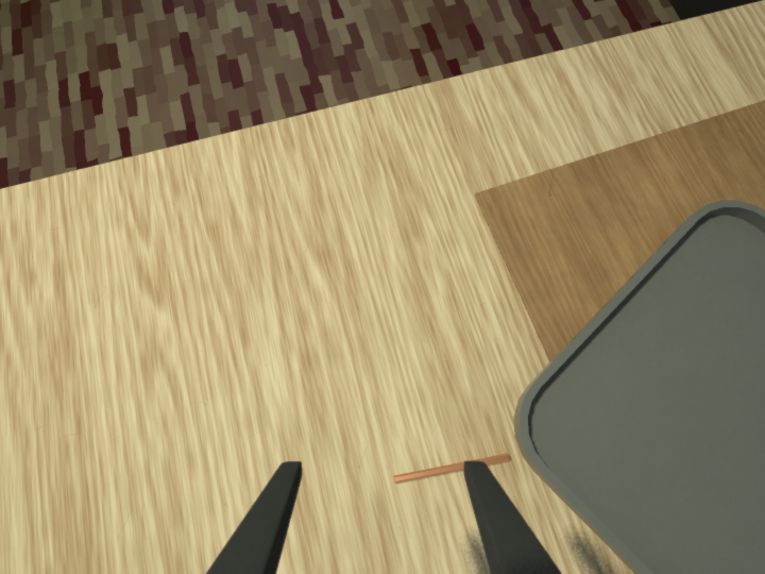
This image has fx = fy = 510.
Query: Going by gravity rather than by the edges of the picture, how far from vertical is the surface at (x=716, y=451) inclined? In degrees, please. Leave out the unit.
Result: 90
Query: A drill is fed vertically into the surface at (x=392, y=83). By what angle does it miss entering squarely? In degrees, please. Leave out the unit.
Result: 0
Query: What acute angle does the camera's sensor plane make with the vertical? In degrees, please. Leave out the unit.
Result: 71
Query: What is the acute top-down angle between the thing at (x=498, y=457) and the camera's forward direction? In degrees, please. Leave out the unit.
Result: 83
